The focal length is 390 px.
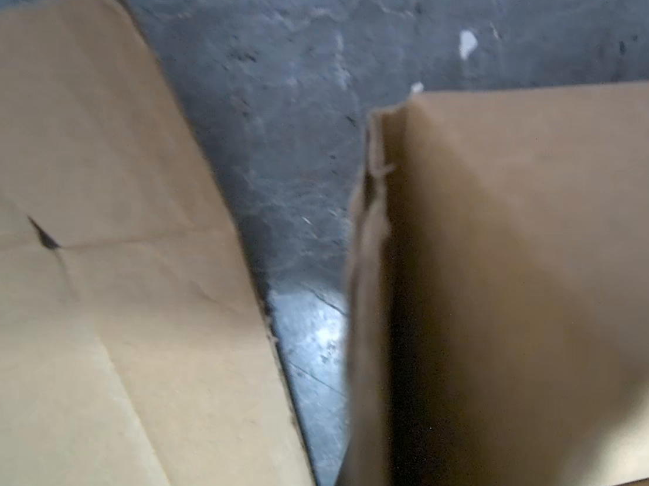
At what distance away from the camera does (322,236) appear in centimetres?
11.3

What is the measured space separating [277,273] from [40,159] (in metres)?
0.058

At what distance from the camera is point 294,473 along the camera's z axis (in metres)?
0.142

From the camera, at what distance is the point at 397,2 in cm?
8.9

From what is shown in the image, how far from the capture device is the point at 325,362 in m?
0.129

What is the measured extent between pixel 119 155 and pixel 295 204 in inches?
1.59

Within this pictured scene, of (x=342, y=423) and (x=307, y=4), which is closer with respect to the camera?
(x=307, y=4)

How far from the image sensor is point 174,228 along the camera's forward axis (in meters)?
0.106

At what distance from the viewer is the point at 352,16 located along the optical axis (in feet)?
0.297

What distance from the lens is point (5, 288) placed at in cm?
11.6

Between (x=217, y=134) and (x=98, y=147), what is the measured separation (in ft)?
0.080

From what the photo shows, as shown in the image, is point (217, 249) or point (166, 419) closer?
point (217, 249)

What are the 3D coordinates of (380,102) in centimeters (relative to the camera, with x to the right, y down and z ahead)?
(1.5, -3.4, 9.8)

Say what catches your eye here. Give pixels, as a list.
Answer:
- raised side wall [371,301]

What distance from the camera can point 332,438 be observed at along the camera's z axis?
0.461 ft

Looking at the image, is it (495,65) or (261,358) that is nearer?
(495,65)

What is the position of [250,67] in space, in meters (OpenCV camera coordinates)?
(-0.017, -0.040, 0.096)
